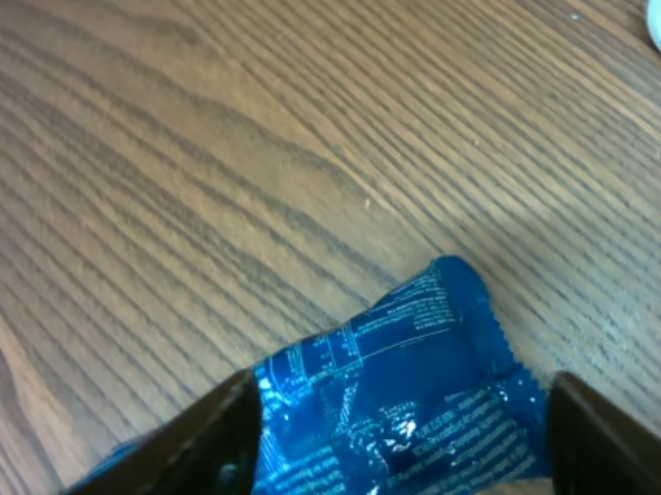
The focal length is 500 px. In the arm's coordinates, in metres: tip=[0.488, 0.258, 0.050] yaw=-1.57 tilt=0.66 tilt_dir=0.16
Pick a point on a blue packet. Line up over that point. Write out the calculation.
Blue packet: pixel (403, 404)
Where the gripper would land: (416, 381)
Error right in the image: about -0.003 m
Error up in the image: about -0.005 m
Image right, in the arm's axes = (cos(yaw), sin(yaw)) = (cos(-1.57), sin(-1.57)) = (0.001, -1.000)
Image up, in the arm's axes = (-sin(yaw), cos(yaw)) = (1.000, 0.001)
Move = error right * image right + error up * image up = -0.003 * (0.001, -1.000) + (-0.005) * (1.000, 0.001) = (-0.005, 0.003) m
Goal = tip + move = (0.488, 0.258) + (-0.005, 0.003) = (0.483, 0.261) m
Distance to move = sqrt((-0.005)^2 + 0.003^2) = 0.006 m
Lined up before the move (within 0.02 m)? 0.006 < 0.02, so yes
